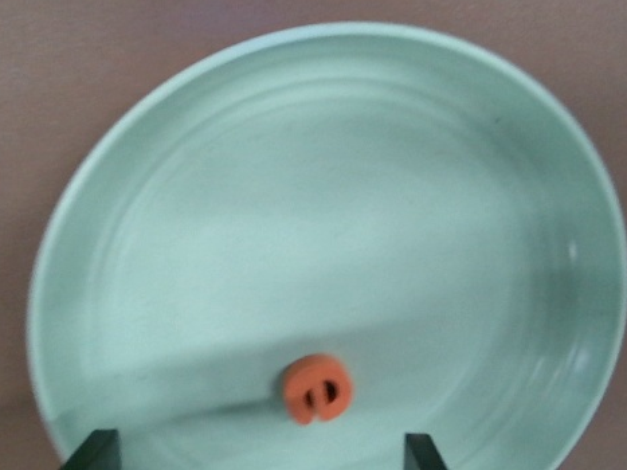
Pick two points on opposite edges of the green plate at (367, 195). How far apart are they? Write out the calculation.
Actual size ≈ 19.4 cm
Edge pixels: (54, 441), (598, 158)
Size in the image = √((598 − 54)² + (441 − 158)²) = 613 px
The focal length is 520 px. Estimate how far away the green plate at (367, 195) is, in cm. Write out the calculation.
Depth = focal length × actual size / size in the image = 520 × 19.4 / 613 = 16.5 cm
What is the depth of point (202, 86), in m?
0.15
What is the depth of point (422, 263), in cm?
18.7
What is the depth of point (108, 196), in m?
0.15
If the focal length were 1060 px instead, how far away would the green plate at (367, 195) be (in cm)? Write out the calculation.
Depth = focal length × actual size / size in the image = 1060 × 19.4 / 613 = 33.5 cm
